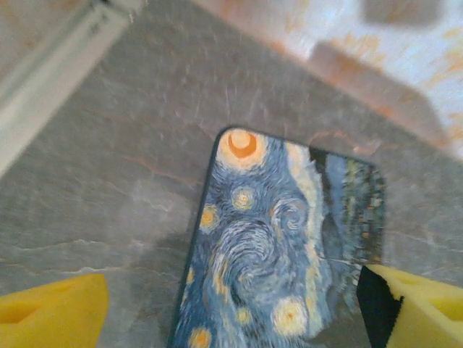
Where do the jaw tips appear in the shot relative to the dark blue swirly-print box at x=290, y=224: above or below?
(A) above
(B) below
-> B
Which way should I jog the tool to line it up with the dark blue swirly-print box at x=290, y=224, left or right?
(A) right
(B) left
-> A
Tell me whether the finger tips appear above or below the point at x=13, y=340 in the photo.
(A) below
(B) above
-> B
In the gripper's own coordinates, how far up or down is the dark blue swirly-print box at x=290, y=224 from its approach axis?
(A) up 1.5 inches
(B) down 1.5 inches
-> B
